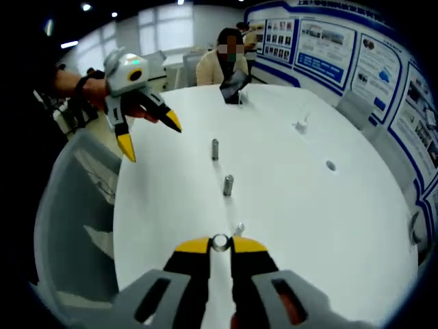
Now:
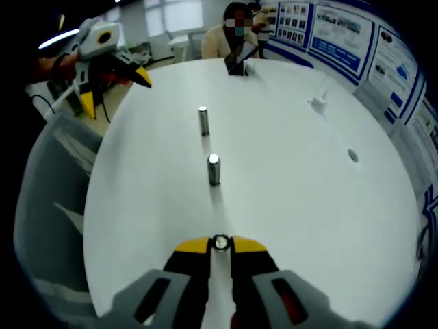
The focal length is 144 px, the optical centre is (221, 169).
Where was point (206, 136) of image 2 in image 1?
[215, 160]
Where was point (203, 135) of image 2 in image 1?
[213, 159]
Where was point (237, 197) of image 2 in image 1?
[244, 203]
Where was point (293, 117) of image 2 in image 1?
[281, 140]
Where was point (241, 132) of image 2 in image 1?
[241, 156]
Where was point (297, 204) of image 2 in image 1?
[286, 205]
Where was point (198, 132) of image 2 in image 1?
[210, 157]
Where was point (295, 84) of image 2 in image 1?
[282, 108]
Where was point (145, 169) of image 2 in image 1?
[170, 186]
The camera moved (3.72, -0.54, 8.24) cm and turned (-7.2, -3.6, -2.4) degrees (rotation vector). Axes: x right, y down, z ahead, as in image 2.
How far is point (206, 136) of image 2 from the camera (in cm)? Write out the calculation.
Match in image 1: (215, 160)
Lens distortion: small
Without the rotation = (215, 160) rotated by (7.2, 3.6, 2.4) degrees = (225, 142)
Parallax in x = 225 - 206 = 19 px
Pixels from centre = 225 - 221 = 4 px
Depth = (focal length × move right - pixels from centre × move ahead) / parallax = (144 × 3.72 - 4 × 8.24) / 19 = (535.68 - 32.96) / 19 = 502.72 / 19 = 26.5 cm
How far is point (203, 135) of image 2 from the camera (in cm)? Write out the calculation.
Match in image 1: (213, 159)
Lens distortion: small
Without the rotation = (213, 159) rotated by (7.2, 3.6, 2.4) degrees = (223, 140)
Parallax in x = 223 - 203 = 20 px
Pixels from centre = 223 - 221 = 2 px
Depth = (focal length × move right - pixels from centre × move ahead) / parallax = (144 × 3.72 - 2 × 8.24) / 20 = (535.68 - 16.48) / 20 = 519.2 / 20 = 26.0 cm
